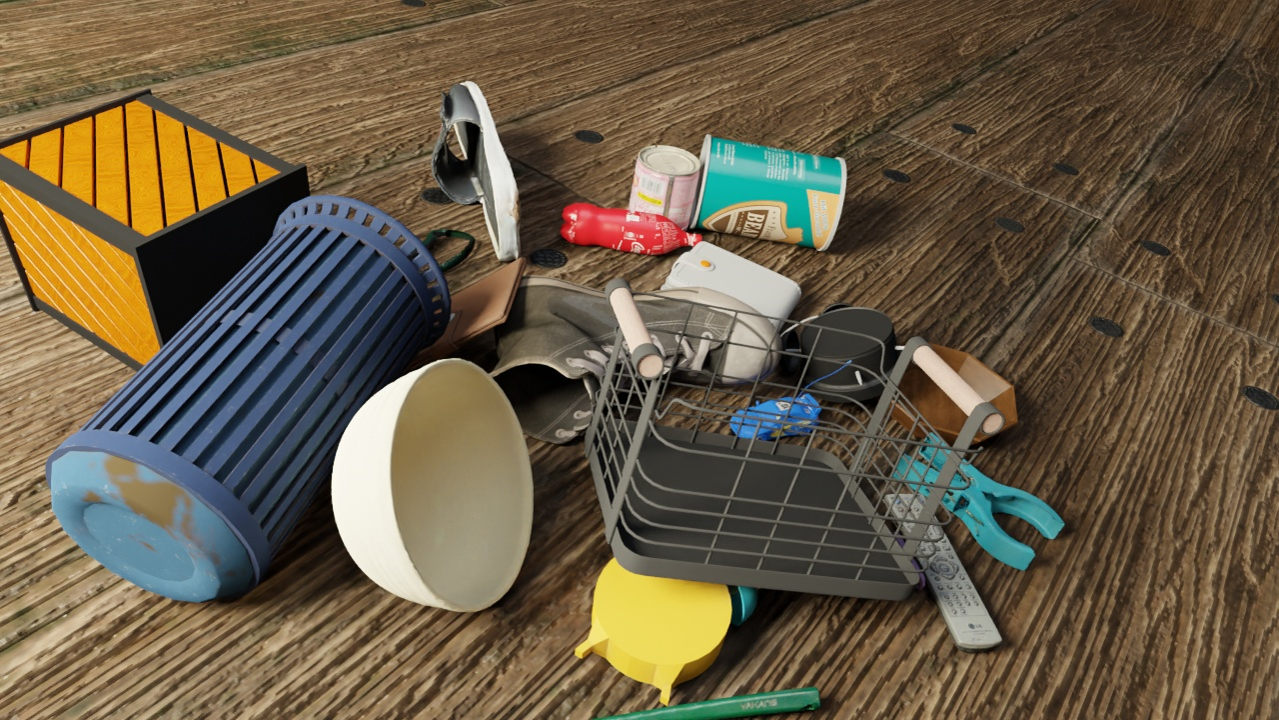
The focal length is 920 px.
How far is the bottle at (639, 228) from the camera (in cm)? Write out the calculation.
Endpoints: (562, 217), (702, 238)
Physical size ≈ 14.3 cm
Apparent size = sqrt((702 - 562)^2 + (238 - 217)^2) = 142 px
Depth = focal length * physical size / apparent size = 920 * 14.3 / 142 = 92.6 cm
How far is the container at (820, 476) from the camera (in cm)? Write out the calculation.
Endpoints: (588, 428), (1003, 428)
Physical size ≈ 27.3 cm
Apparent size = 1003 - 588 = 415 px
Depth = focal length * physical size / apparent size = 920 * 27.3 / 415 = 60.5 cm
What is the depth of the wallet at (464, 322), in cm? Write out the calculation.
Endpoints: (407, 369), (525, 260)
Physical size ≈ 12.7 cm
Apparent size = sqrt((525 - 407)^2 + (369 - 260)^2) = 161 px
Depth = focal length * physical size / apparent size = 920 * 12.7 / 161 = 72.6 cm
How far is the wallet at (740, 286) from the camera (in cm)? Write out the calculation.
Endpoints: (675, 262), (799, 301)
Physical size ≈ 12.2 cm
Apparent size = sqrt((799 - 675)^2 + (301 - 262)^2) = 130 px
Depth = focal length * physical size / apparent size = 920 * 12.2 / 130 = 86.3 cm
